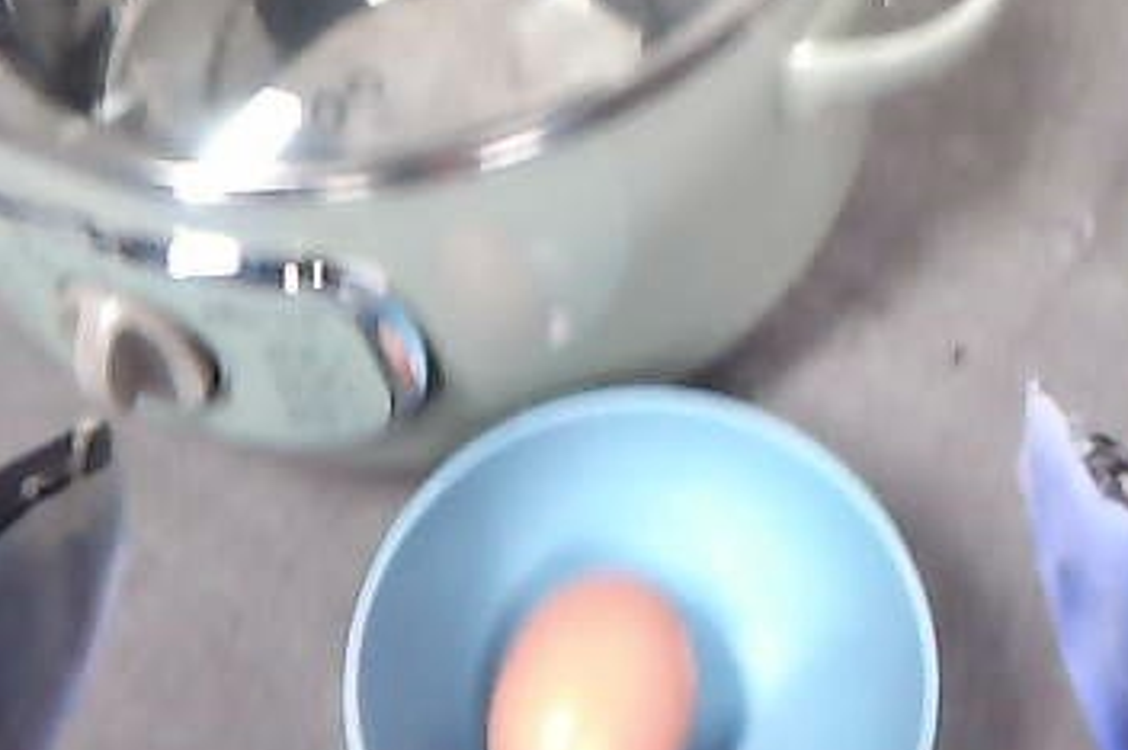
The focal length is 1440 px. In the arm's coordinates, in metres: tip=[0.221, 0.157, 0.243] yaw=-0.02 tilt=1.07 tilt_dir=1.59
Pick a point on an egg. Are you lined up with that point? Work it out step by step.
Egg: at (591, 703)
Going straight down, the gripper lands: below the picture
Gap right in the picture ≈ -0.011 m
Gap up in the picture ≈ 0.057 m
Picture right, in the arm's axes = (cos(yaw), sin(yaw)) = (cos(-0.02), sin(-0.02)) = (1.000, -0.020)
Picture up, in the arm's axes = (-sin(yaw), cos(yaw)) = (0.020, 1.000)
Move = gap right · picture right + gap up · picture up = -0.011 · (1.000, -0.020) + 0.057 · (0.020, 1.000) = (-0.010, 0.057) m
Target = tip + move = (0.221, 0.157) + (-0.010, 0.057) = (0.211, 0.214) m
Distance to move = √((-0.010)² + 0.057²) = 0.058 m
Lined up (within 0.02 m)? 0.058 ≥ 0.02, so no
